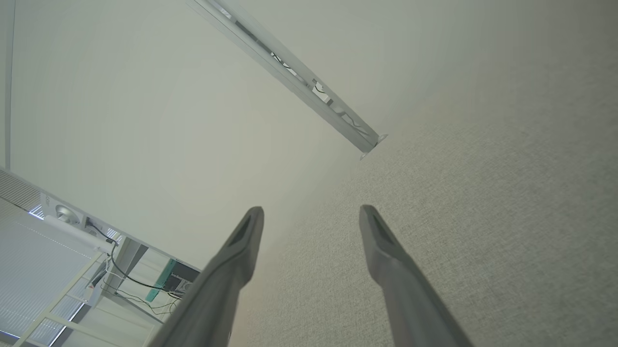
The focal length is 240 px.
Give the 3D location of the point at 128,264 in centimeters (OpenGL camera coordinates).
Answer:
(-103.4, -40.7, -134.5)

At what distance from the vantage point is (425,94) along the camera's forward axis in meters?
0.635

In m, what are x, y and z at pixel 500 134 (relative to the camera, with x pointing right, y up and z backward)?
(0.173, 0.054, -0.213)

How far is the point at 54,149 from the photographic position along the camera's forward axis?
0.832m

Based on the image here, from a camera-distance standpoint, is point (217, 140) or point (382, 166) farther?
point (217, 140)

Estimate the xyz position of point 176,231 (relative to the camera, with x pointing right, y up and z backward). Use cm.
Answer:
(-56.5, -16.0, -101.7)

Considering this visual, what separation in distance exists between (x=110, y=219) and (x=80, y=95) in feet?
1.745

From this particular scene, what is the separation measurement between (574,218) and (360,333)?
6.91 inches

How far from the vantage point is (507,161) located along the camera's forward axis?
0.631ft

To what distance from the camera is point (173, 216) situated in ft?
3.185

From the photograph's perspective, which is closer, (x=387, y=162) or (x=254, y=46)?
(x=387, y=162)

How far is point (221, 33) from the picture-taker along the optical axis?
0.594 meters

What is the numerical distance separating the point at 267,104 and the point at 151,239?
32.93 inches

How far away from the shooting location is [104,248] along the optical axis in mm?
1312

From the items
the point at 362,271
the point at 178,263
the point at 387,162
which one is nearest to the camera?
the point at 362,271

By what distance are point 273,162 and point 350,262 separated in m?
0.572

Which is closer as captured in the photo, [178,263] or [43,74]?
[43,74]

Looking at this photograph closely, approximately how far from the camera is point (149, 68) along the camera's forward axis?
652 millimetres

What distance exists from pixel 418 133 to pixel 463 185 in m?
0.139

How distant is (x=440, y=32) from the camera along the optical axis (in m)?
0.551

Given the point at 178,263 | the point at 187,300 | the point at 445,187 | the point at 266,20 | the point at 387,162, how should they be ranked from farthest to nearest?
1. the point at 178,263
2. the point at 266,20
3. the point at 387,162
4. the point at 445,187
5. the point at 187,300

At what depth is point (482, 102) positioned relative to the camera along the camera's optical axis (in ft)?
0.840

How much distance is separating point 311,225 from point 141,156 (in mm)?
722
